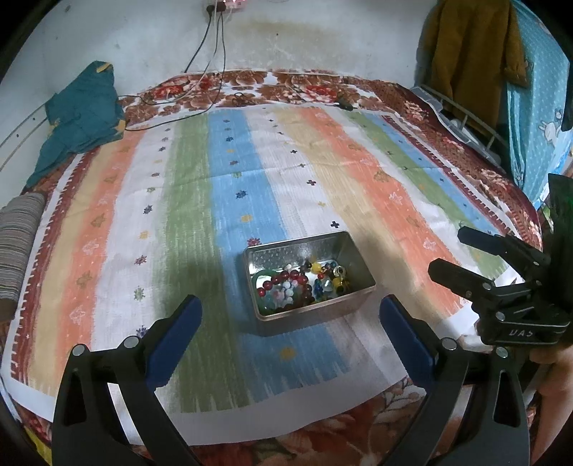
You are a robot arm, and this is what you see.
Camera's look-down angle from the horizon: 51 degrees
